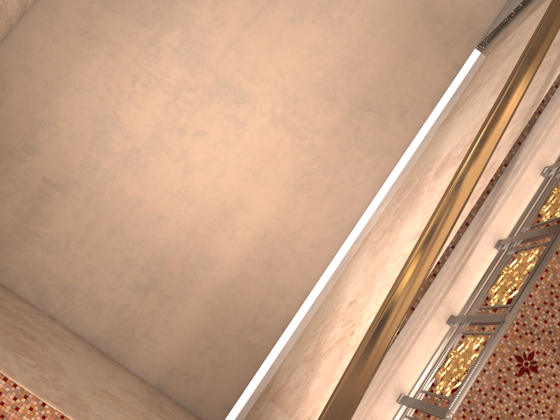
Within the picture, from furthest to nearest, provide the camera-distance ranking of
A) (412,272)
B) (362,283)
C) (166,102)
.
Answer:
(166,102), (362,283), (412,272)

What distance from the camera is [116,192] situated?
590 cm

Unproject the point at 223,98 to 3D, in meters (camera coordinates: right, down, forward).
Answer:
(-0.58, -1.12, 6.25)

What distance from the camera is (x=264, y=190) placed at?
20.1 feet

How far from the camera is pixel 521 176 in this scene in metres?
2.99

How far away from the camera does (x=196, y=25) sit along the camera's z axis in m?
6.36

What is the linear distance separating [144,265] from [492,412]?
3758 mm

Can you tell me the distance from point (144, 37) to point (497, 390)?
192 inches

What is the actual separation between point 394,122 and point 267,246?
6.25 feet

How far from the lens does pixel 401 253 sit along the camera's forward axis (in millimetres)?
3935

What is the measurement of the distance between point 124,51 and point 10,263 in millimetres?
2386

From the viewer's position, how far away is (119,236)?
5.82 m

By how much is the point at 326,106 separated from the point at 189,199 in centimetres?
174

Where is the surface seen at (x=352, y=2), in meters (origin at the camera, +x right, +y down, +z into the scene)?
(0.76, -2.17, 6.67)

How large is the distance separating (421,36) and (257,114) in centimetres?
199

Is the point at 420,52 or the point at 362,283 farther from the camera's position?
the point at 420,52

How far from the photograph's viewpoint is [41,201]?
5781mm

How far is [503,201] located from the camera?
298cm

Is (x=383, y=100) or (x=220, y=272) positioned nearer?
(x=220, y=272)

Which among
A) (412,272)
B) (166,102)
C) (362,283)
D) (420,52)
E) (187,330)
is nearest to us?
(412,272)

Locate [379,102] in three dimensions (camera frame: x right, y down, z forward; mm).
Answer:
(1048, -1118, 6494)

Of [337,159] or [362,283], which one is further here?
[337,159]

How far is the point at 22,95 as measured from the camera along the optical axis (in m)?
5.96
